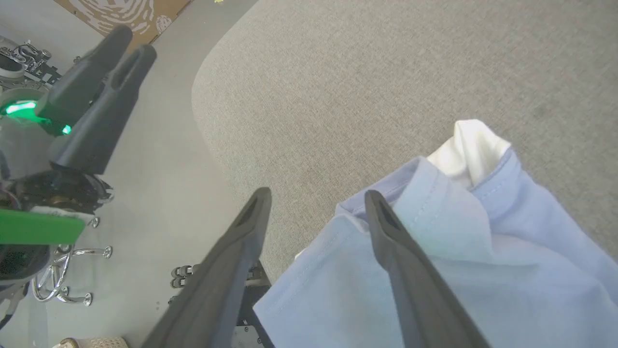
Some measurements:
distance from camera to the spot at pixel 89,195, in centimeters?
14.6 cm
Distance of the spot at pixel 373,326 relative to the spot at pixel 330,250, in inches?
2.3 in
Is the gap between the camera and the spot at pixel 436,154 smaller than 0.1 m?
No
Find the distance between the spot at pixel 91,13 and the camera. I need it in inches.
57.7 in
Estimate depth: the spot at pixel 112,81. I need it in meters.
0.133 m
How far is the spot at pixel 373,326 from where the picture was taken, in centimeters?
15.8 cm
